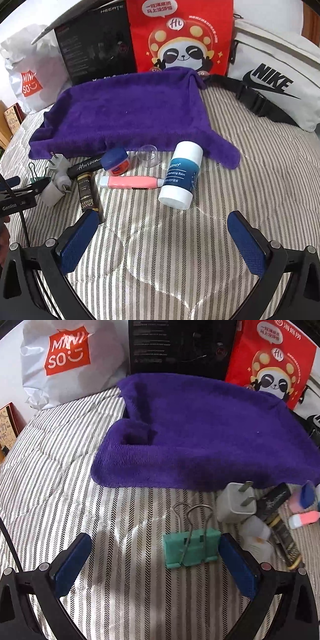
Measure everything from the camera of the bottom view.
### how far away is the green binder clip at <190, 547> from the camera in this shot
around 4 inches

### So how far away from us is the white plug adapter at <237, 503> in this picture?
around 4 inches

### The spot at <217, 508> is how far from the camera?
around 5 inches

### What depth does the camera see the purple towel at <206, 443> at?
around 7 inches

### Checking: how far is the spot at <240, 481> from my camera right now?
around 5 inches

